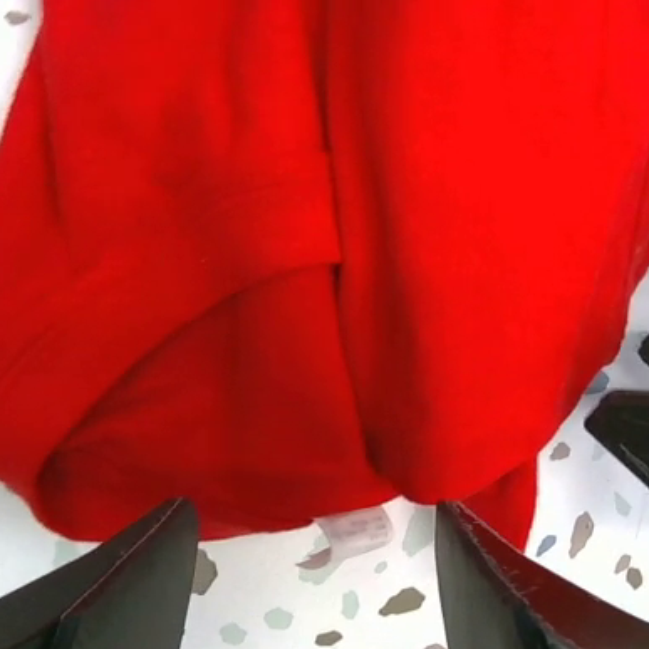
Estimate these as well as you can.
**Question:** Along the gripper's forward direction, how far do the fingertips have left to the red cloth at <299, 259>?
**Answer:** Approx. 4.8 cm.

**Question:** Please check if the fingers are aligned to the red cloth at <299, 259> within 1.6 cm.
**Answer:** no

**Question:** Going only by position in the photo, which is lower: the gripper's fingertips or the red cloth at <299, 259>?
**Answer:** The gripper's fingertips.

